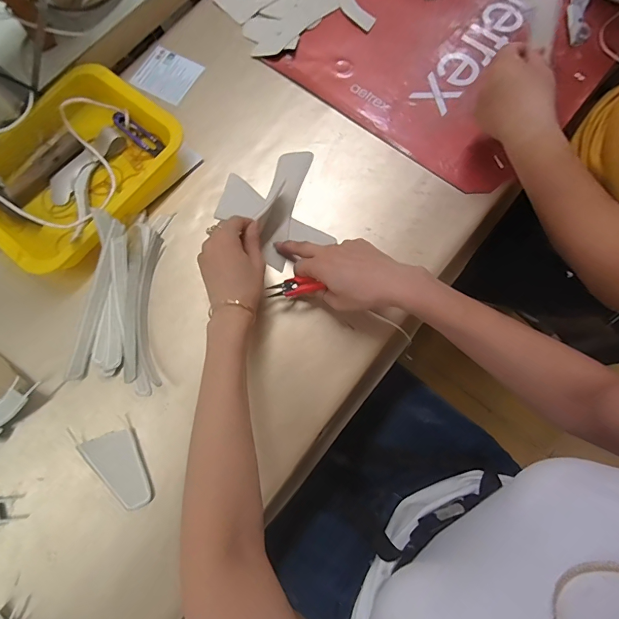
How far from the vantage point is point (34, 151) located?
512mm

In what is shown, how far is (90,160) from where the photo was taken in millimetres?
505

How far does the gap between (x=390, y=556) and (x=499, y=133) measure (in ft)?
1.536

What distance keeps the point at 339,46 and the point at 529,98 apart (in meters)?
0.282

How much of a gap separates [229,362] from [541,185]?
36.8 cm

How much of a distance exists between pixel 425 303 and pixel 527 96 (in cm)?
23.6

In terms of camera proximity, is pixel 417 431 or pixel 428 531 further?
pixel 417 431

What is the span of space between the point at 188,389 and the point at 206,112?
38.0 centimetres

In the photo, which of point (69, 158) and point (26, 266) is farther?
point (69, 158)

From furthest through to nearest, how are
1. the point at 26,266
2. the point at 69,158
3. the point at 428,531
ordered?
1. the point at 69,158
2. the point at 26,266
3. the point at 428,531

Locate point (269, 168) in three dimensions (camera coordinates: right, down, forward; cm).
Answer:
(-5.3, -18.3, 51.0)

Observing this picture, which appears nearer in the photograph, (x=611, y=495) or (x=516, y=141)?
(x=611, y=495)

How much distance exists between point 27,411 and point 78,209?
0.252 meters

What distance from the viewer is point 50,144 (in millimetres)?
512

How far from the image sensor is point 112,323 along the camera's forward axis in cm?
44.8

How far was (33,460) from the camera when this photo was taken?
1.363ft

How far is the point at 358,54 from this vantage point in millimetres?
548

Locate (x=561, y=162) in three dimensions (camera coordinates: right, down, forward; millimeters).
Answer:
(247, -144, 392)

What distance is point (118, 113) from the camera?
1.686 feet

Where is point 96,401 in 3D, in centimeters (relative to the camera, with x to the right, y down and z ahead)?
(-24.5, 10.5, 43.3)

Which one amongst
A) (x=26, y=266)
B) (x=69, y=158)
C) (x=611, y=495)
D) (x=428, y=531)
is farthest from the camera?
(x=69, y=158)

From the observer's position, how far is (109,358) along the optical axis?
17.23 inches

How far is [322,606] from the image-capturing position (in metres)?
0.453
